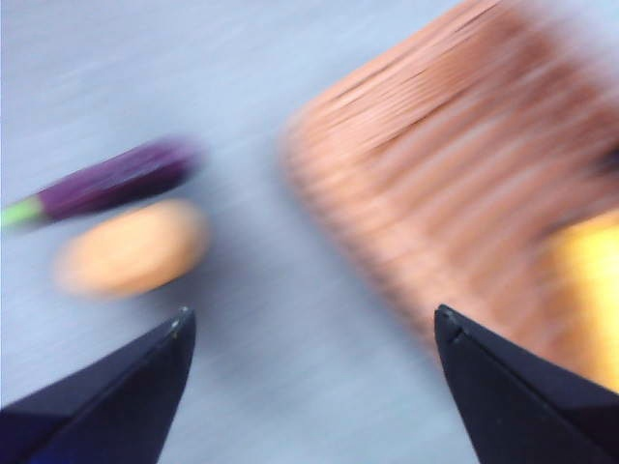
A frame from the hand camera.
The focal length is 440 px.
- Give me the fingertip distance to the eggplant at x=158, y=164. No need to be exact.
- 29cm
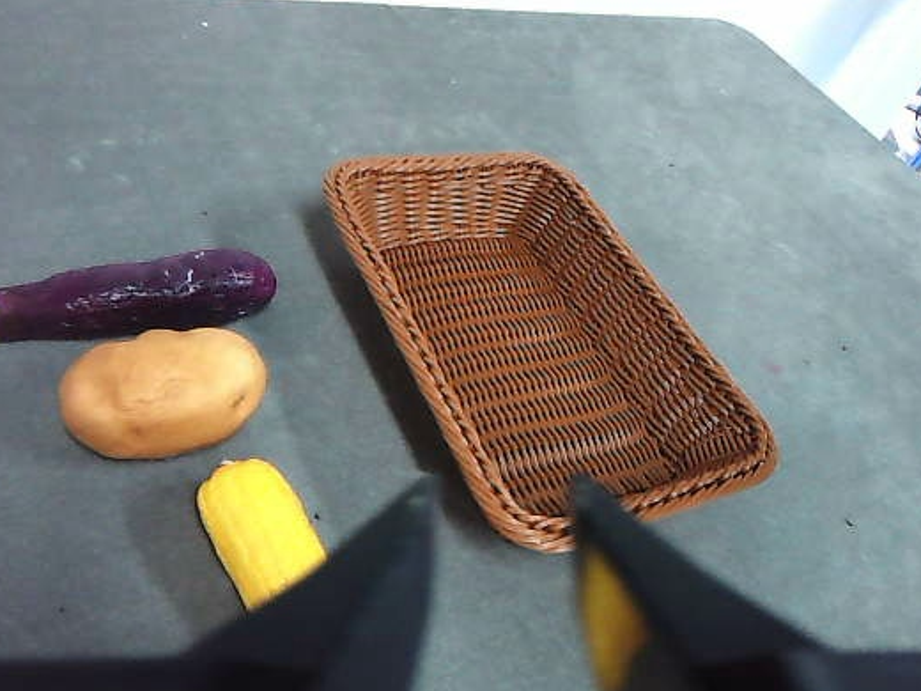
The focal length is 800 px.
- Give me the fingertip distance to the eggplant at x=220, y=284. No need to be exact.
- 37cm
